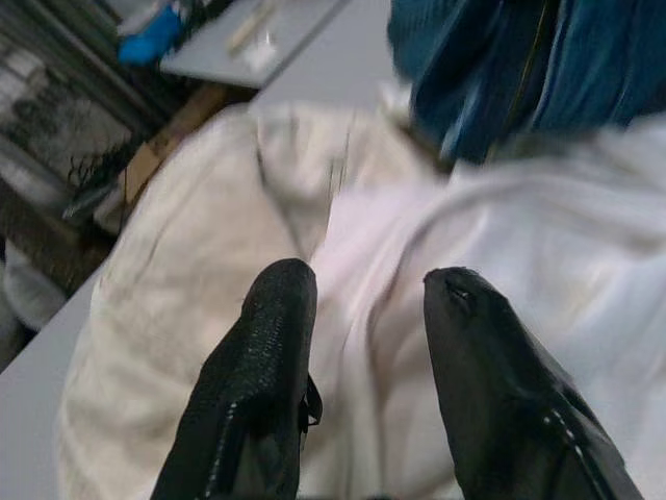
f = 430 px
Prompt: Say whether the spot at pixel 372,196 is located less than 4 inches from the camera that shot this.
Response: no

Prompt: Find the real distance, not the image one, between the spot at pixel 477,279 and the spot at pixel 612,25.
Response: 5.6 inches

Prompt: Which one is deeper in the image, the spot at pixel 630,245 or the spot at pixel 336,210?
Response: the spot at pixel 336,210

